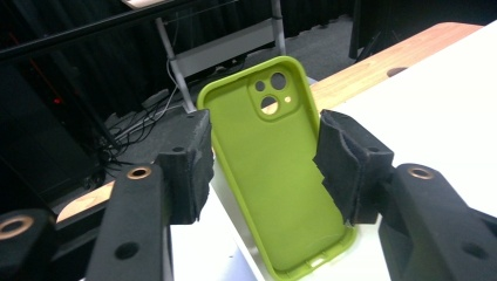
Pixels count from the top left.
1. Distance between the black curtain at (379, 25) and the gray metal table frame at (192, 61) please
1.074 meters.
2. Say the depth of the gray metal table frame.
1.599 meters.
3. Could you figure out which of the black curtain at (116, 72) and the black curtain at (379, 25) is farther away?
The black curtain at (116, 72).
